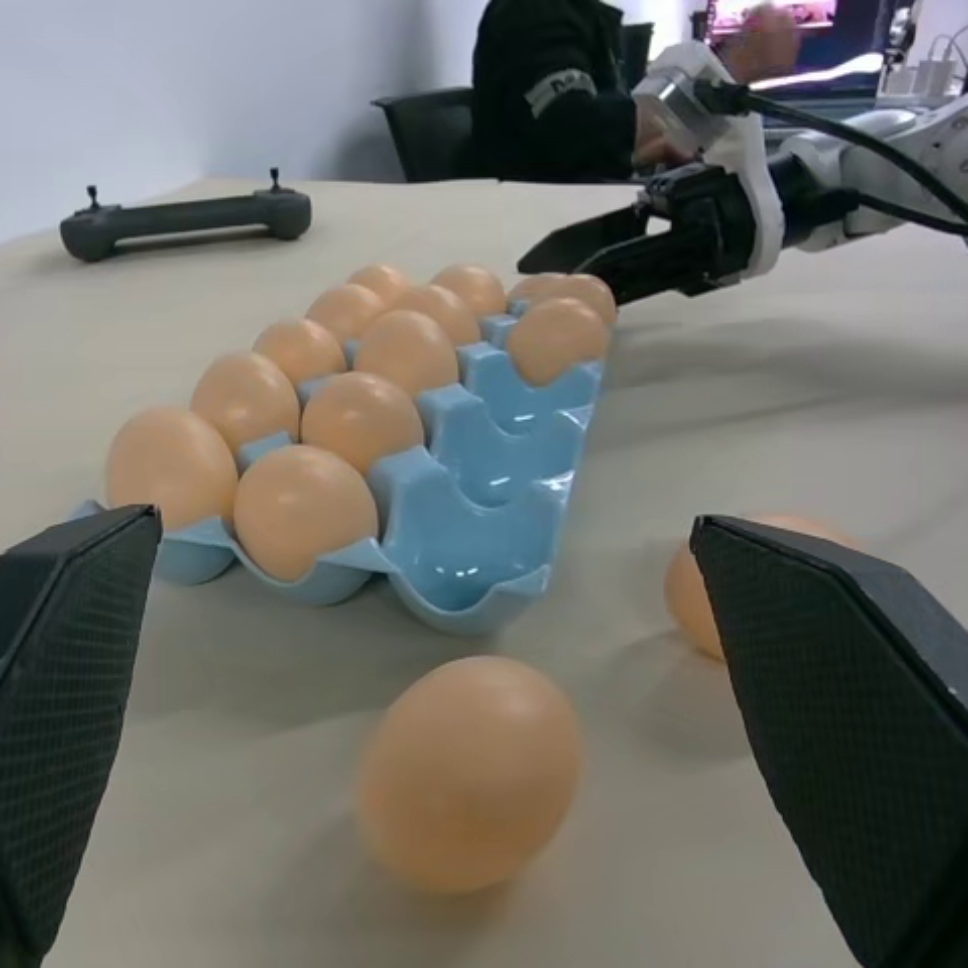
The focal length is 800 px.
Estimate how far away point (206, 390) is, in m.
0.265
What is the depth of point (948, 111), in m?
0.339
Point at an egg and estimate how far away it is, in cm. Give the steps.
Location: (474, 757)
Edge pixels: (415, 883), (523, 667)
Size in pixels = √((523 - 415)² + (883 - 667)²) = 241 px
Physical size ≈ 4.4 cm
Distance = focal length · physical size / size in pixels = 800 · 4.4 / 241 = 14.6 cm
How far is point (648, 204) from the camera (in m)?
0.394
